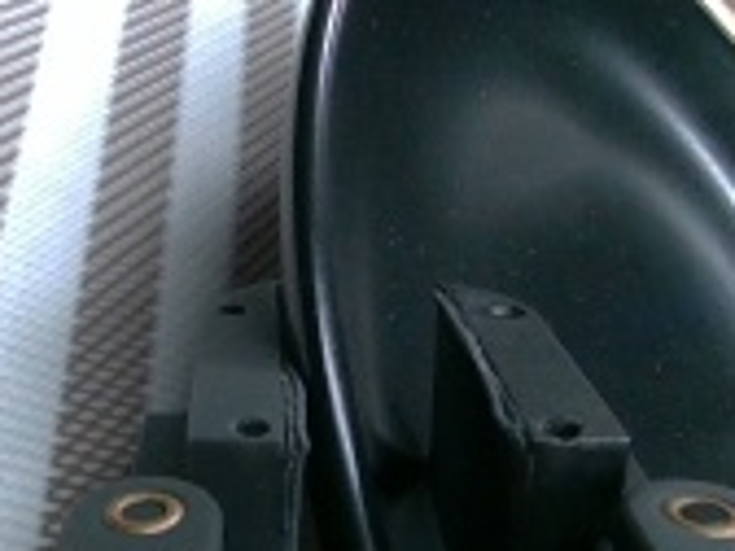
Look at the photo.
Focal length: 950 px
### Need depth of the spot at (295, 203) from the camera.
The z-distance from the camera to the spot at (295, 203) is 3.7 in.

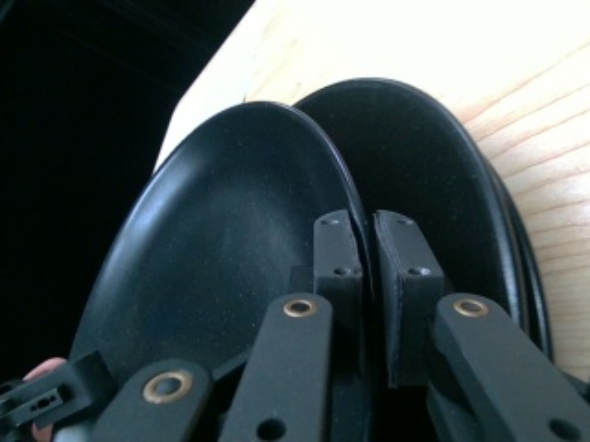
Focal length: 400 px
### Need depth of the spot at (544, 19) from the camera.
The z-distance from the camera to the spot at (544, 19) is 5.3 in.

